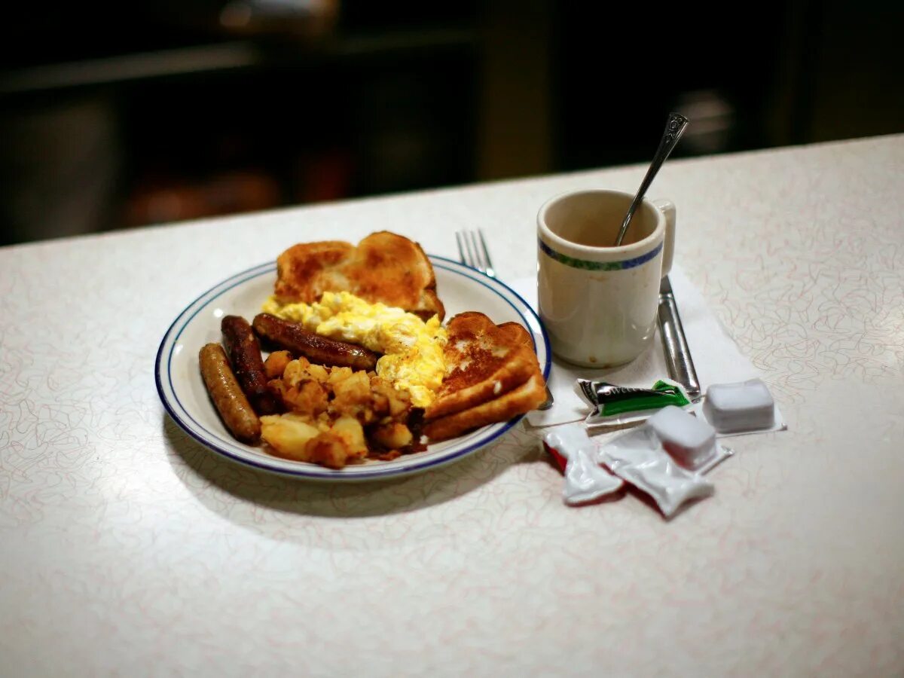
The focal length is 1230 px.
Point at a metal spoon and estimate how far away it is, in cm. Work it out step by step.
Position in the image: (655, 166)
Opposite edges: (615, 245), (682, 114)
Size in the image = √((682 − 615)² + (245 − 114)²) = 147 px
Actual size ≈ 8.7 cm
Depth = focal length × actual size ÷ size in the image = 1230 × 8.7 ÷ 147 = 72.8 cm
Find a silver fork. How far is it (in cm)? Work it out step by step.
Position in the image: (484, 265)
Opposite edges: (464, 230), (551, 406)
Size in the image = √((551 − 464)² + (406 − 230)²) = 196 px
Actual size ≈ 14.0 cm
Depth = focal length × actual size ÷ size in the image = 1230 × 14.0 ÷ 196 = 87.9 cm
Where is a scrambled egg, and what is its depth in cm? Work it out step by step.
Position in the image: (378, 337)
Opposite edges: (270, 297), (444, 370)
Size in the image = √((444 − 270)² + (370 − 297)²) = 189 px
Actual size ≈ 11.3 cm
Depth = focal length × actual size ÷ size in the image = 1230 × 11.3 ÷ 189 = 73.5 cm
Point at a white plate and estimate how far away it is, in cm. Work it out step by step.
Position in the image: (248, 304)
Opposite edges: (158, 380), (548, 351)
Size in the image = √((548 − 158)² + (380 − 351)²) = 391 px
Actual size ≈ 23.5 cm
Depth = focal length × actual size ÷ size in the image = 1230 × 23.5 ÷ 391 = 73.9 cm
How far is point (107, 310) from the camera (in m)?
0.845
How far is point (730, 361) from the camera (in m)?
0.741
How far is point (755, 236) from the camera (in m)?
0.885
